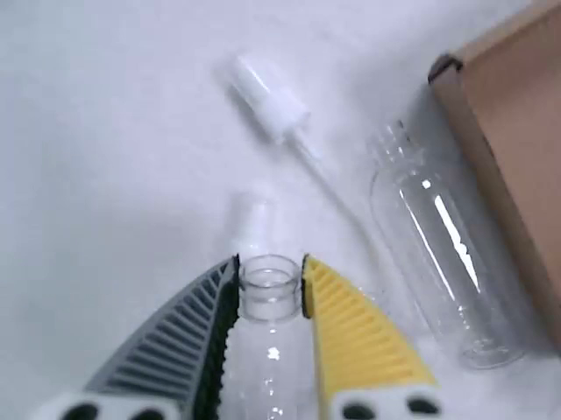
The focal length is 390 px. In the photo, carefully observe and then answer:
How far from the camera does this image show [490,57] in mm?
183

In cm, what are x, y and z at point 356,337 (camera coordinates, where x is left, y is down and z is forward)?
(-1.9, 3.2, 9.9)

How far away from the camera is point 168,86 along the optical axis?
0.691 ft

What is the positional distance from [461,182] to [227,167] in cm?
11.9

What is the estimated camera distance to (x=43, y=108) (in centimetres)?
22.5

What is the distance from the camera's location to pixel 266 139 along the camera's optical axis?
20.7 centimetres

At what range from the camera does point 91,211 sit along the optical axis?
232mm

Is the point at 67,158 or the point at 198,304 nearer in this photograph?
the point at 198,304

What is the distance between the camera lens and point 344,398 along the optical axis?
7.9 centimetres

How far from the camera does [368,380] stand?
86 millimetres

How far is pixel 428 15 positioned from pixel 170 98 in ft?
0.438

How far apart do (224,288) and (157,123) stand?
5.15 inches

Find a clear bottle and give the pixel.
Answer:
[267, 350]

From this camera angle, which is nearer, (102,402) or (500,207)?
(102,402)

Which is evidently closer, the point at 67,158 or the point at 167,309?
the point at 167,309

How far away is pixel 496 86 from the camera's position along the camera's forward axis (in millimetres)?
184

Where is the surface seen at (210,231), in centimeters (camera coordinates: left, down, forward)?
(3.9, 1.1, 22.1)

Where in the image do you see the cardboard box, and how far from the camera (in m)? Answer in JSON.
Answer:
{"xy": [508, 122], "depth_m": 0.185}

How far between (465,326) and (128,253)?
19.1 centimetres
